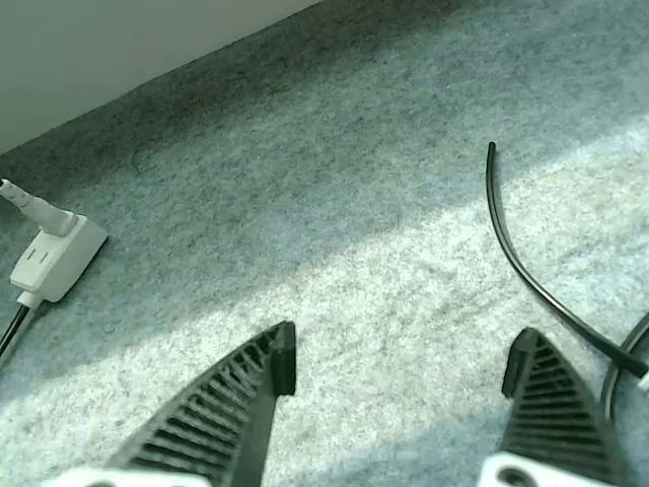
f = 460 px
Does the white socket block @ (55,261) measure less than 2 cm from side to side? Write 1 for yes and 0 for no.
0
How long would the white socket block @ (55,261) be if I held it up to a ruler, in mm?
Around 49 mm, longest side.
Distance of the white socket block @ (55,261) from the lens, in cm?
The depth is 25.2 cm.
